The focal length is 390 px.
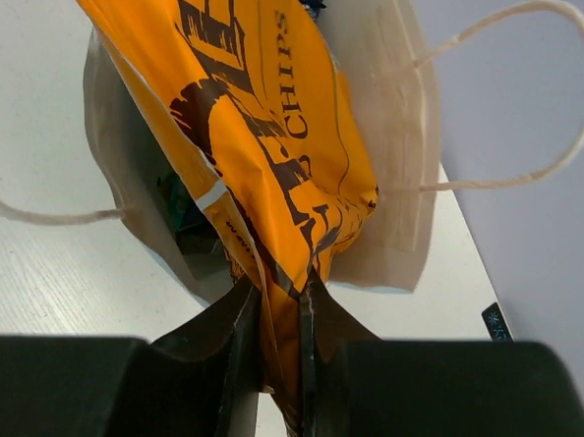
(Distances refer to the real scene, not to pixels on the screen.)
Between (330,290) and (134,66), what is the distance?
16.09 inches

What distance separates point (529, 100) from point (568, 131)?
0.165 feet

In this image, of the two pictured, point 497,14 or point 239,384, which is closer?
point 239,384

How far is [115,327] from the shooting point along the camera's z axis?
1.337 feet

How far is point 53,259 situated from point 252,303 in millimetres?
372

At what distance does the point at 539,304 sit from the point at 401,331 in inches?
7.42

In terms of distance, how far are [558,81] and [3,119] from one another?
0.536 meters

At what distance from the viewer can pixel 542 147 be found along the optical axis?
1.322 feet

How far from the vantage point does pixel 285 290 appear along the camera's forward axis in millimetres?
111

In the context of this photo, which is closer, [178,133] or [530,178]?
[178,133]

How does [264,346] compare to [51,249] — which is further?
[51,249]

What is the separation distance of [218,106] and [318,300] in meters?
0.064

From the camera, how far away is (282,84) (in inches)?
7.51

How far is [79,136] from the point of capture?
0.398 meters

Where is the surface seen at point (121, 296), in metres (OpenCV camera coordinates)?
(-0.181, 0.083, 0.409)

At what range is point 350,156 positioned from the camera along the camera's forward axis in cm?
22.3

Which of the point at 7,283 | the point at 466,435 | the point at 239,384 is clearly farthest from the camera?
the point at 7,283

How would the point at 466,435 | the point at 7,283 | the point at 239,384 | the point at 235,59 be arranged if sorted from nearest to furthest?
1. the point at 466,435
2. the point at 239,384
3. the point at 235,59
4. the point at 7,283

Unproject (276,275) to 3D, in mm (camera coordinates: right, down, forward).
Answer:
(-4, 16, 111)

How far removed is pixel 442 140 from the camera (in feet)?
1.732

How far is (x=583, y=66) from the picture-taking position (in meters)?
0.336

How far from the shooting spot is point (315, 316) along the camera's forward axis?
0.089m

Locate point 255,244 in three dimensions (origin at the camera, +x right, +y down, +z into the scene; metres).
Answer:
(-0.011, 0.008, 0.114)
